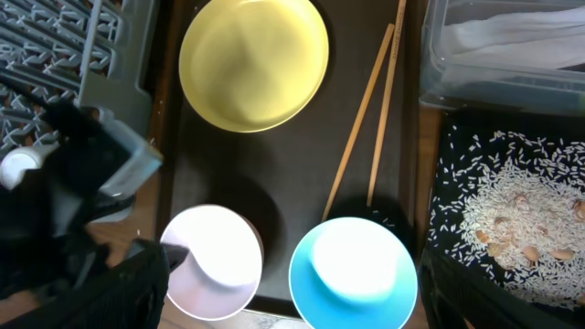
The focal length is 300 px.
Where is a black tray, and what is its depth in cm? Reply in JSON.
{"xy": [260, 173], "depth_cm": 35.5}
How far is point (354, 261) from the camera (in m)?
0.321
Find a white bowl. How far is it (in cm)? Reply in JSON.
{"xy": [214, 281], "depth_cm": 35.4}
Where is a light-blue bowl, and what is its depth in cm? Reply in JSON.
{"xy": [327, 312], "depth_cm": 30.1}
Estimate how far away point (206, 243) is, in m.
0.359
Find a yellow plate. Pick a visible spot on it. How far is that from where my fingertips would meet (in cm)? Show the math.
Where the fingertips would meet: pixel (289, 272), depth: about 9.5 cm
Yellow plate: pixel (254, 48), depth: about 36.8 cm
Ahead = object depth - fingertip depth = 36.8 - 9.5 = 27.3 cm
Right of the fingertips: about -4.4 cm
Down from the fingertips: about -17.7 cm
Distance = sqrt(ahead^2 + right^2 + down^2) = sqrt(27.3^2 + (-4.4)^2 + (-17.7)^2) = 32.8 cm
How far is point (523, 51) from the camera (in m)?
0.295
